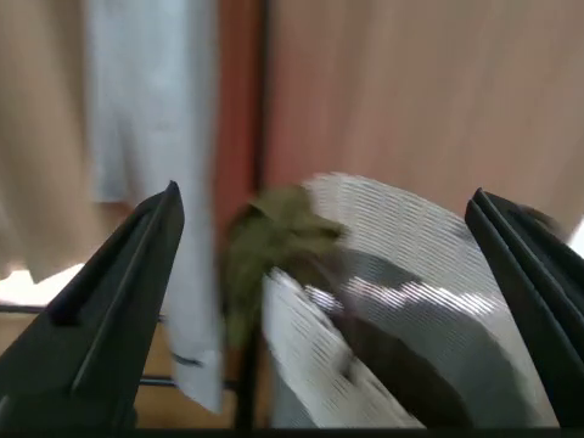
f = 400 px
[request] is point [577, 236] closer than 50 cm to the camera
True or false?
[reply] False.
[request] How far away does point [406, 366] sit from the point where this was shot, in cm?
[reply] Approx. 69.4 cm.
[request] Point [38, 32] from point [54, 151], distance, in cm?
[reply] Approx. 22.3 cm.
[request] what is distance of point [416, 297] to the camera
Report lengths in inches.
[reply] Approx. 27.0 in.
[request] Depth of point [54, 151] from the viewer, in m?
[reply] Approx. 0.784 m.
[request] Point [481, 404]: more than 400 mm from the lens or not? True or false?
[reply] True.
